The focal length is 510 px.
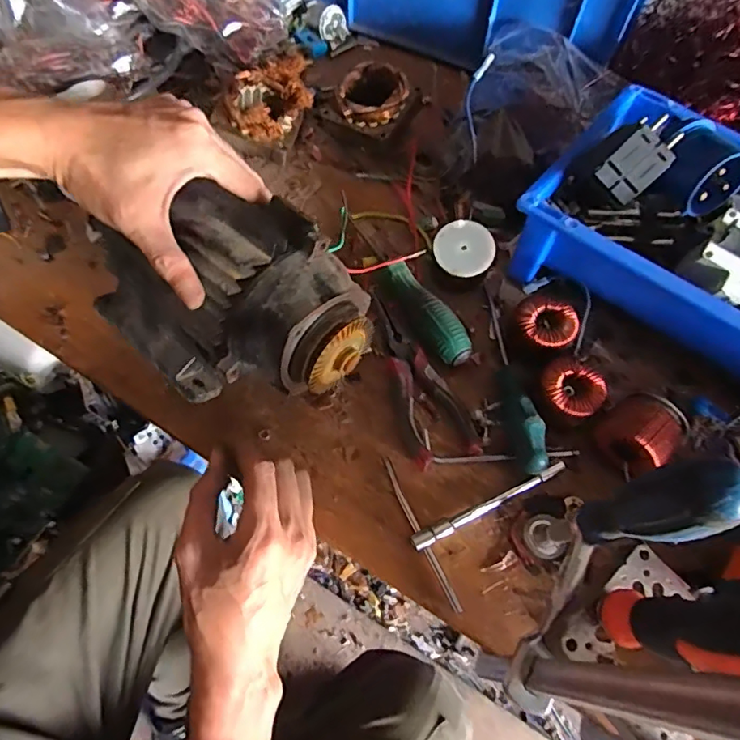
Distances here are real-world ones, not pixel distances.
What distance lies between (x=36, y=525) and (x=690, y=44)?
2.970 feet

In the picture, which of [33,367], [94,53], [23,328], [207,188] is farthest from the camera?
[33,367]

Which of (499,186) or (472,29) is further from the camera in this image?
(472,29)

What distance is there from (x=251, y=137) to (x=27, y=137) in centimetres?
26.1

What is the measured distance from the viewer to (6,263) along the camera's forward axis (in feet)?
1.53

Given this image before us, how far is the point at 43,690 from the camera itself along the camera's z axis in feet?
1.45

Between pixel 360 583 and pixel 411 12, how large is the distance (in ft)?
3.14

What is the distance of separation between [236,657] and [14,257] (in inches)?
16.05

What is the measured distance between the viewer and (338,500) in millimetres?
373

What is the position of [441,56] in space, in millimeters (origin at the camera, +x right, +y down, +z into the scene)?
(90, -392, 634)

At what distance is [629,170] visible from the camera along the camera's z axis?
387mm

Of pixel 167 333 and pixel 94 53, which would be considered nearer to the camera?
pixel 167 333

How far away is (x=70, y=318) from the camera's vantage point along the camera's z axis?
0.44 meters

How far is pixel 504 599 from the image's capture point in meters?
0.34

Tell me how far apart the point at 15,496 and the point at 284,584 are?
0.48m

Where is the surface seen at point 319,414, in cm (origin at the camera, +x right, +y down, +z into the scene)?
(-4.0, 3.5, 40.2)

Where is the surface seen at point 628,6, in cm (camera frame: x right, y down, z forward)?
(25.9, -36.4, 50.8)

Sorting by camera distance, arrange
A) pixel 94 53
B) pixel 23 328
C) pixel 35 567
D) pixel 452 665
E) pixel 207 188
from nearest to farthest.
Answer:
pixel 207 188
pixel 23 328
pixel 35 567
pixel 94 53
pixel 452 665

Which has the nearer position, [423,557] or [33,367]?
[423,557]

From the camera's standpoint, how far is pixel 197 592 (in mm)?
309

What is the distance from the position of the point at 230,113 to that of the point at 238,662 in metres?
0.47

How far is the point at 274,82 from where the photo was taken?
0.52m

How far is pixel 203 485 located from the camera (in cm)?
33.5
